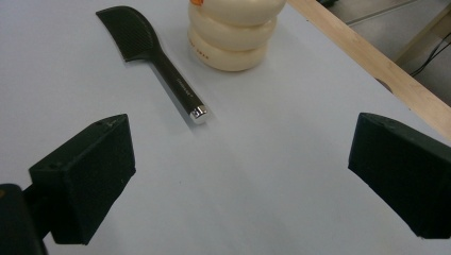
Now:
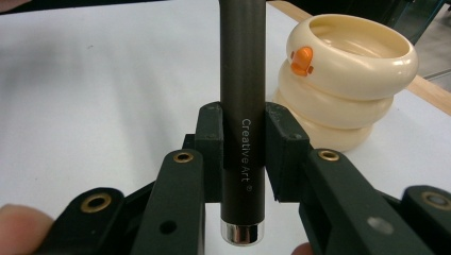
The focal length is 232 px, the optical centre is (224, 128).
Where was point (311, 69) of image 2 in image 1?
[202, 0]
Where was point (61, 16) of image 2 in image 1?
out of view
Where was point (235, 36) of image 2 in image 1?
moved
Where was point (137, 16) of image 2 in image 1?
out of view
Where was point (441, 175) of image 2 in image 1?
[313, 86]
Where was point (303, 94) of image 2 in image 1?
[204, 21]
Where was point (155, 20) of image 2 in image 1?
out of view
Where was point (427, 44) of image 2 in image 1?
out of view
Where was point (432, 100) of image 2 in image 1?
[332, 31]
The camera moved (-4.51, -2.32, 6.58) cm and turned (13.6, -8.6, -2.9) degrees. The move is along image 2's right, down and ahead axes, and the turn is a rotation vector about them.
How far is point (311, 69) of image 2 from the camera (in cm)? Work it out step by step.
Same point in image 1: (202, 0)
Lens distortion: small
Corrected for the turn = (202, 0) rotated by (-13.6, 8.6, 2.9) degrees = (242, 65)
Shift in x = 242 - 311 = -69 px
Pixels from centre = 242 - 224 = 18 px
Depth = (focal length * move right - pixels from centre * move ahead) / shift = (232 * (-4.51) - 18 * 6.58) / (-69) = (-1046.32 - 118.44) / (-69) = -1164.76 / (-69) = 16.9 cm
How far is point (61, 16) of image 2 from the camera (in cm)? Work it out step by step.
Same point in image 1: out of view, so can't triangulate
Estimated depth: about 39.5 cm
